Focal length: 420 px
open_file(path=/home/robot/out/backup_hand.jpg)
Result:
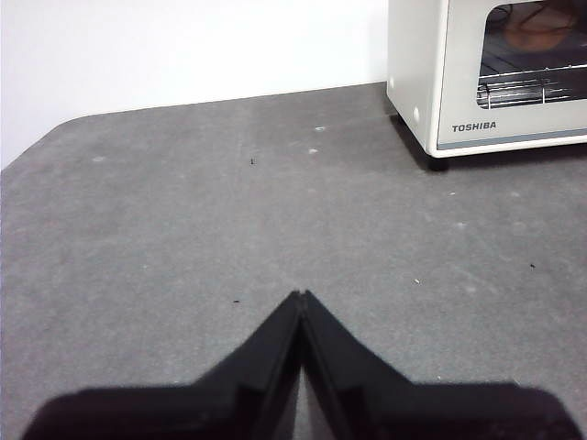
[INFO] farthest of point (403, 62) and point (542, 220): point (403, 62)
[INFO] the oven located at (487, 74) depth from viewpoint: 36.5 centimeters
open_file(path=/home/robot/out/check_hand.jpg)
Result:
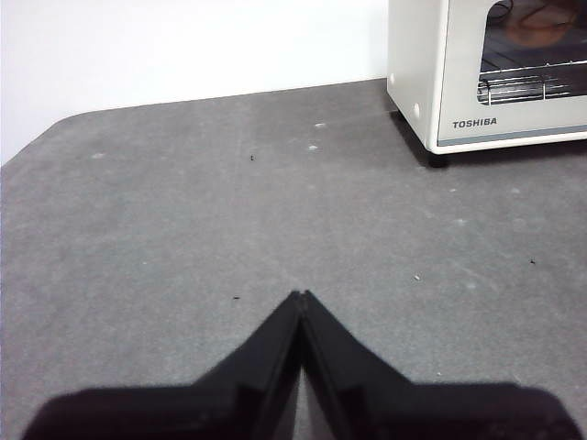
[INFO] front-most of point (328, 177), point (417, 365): point (417, 365)
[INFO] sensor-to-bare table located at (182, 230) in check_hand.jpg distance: 38.2 centimeters
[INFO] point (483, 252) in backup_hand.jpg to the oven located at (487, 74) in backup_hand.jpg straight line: 16.0 centimeters
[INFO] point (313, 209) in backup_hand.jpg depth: 39.8 centimeters
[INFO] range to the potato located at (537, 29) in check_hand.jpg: 34.8 centimeters
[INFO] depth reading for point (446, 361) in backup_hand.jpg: 24.4 centimeters
